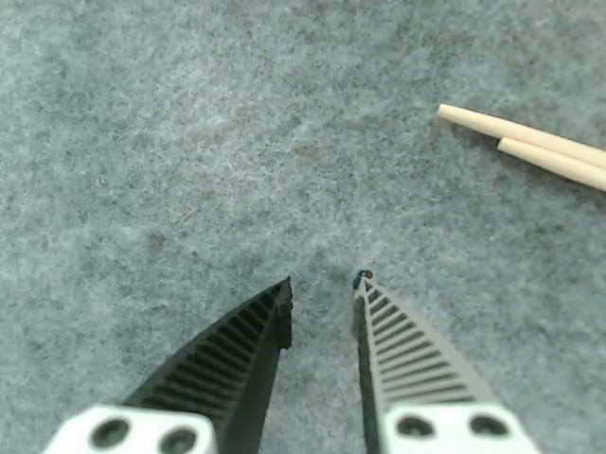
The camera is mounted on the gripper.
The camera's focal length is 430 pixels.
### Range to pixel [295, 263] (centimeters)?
Approximately 13.1cm.

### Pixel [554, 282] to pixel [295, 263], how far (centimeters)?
I get 7.4cm.

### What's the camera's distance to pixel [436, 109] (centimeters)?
The depth is 13.0cm.

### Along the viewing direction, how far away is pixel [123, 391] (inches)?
Depth: 5.3in.

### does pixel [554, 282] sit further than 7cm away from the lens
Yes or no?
Yes.

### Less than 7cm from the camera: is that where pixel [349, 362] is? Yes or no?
No.

